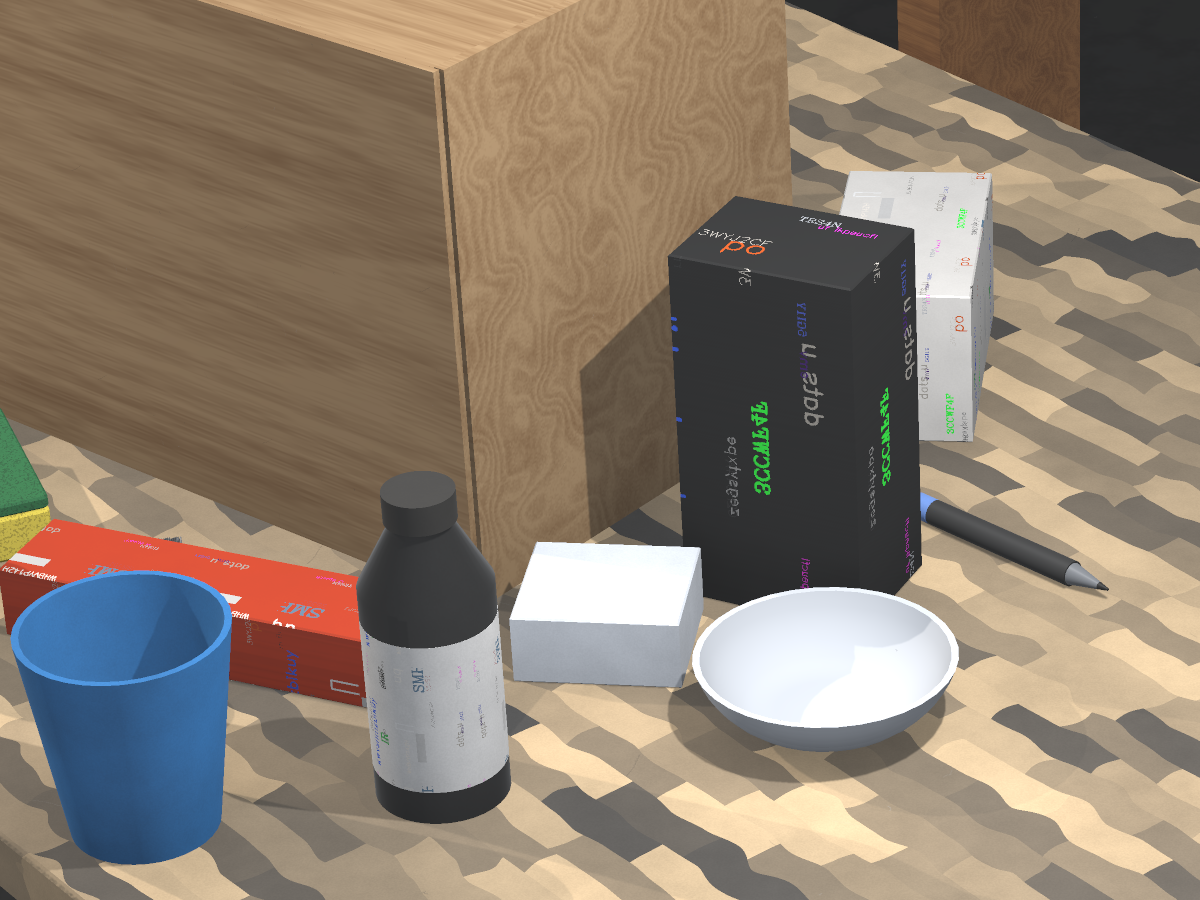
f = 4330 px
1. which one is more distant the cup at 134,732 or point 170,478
My answer is point 170,478.
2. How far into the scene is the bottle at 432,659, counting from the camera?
I'd say 171 centimeters.
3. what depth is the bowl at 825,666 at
183 centimeters.
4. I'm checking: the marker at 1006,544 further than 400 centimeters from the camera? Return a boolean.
False
